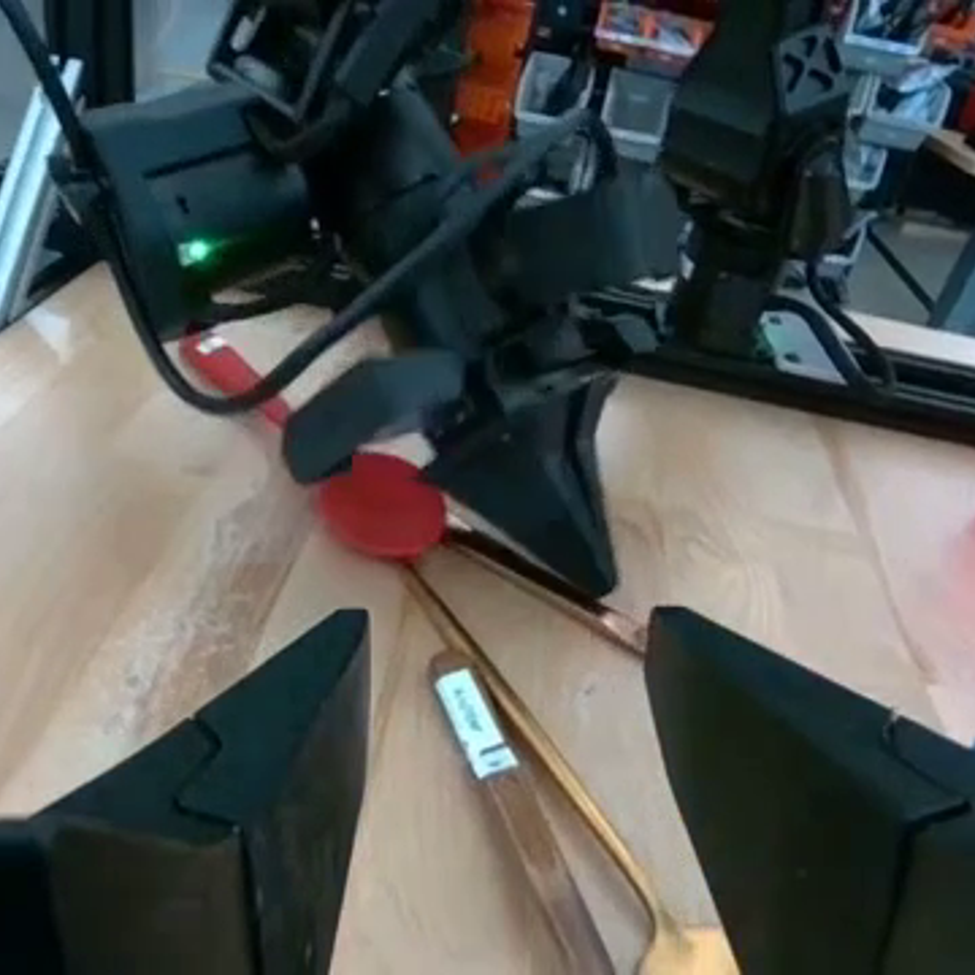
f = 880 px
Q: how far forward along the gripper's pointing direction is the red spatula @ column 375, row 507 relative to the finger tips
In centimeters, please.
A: 20.8
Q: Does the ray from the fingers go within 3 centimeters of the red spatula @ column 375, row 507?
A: No
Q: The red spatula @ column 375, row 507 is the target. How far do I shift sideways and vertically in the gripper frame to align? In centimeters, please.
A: 2.9 left / 6.3 down
